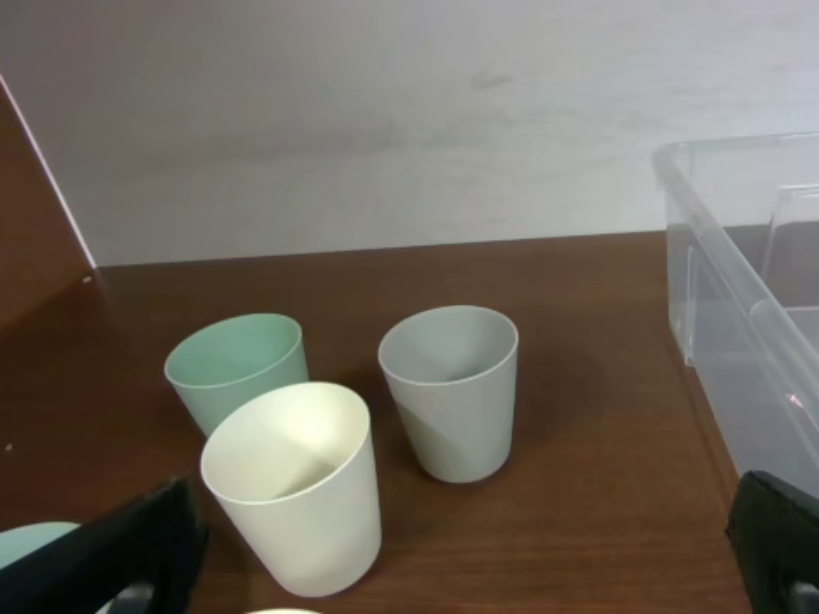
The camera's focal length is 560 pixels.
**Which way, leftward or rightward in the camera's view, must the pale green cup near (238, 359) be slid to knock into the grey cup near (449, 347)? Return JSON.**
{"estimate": "rightward"}

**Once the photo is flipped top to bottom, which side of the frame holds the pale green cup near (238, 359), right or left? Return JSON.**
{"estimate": "left"}

